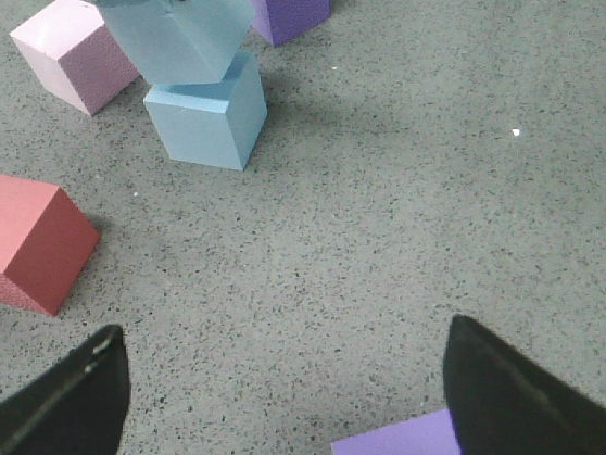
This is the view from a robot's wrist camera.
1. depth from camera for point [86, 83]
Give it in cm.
Maybe 41.6 centimeters.
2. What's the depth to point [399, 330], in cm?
It's roughly 31.5 centimeters from the lens.
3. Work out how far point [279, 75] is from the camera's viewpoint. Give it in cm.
Its depth is about 44.1 centimeters.
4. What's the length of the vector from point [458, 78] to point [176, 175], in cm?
It's about 23.0 centimeters.
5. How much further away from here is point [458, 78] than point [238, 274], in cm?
About 7.4 centimeters.
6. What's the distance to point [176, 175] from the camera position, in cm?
Looks like 39.5 centimeters.
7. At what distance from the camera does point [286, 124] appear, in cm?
I'd estimate 41.2 centimeters.
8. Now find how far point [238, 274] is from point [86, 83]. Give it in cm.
Looks like 20.6 centimeters.
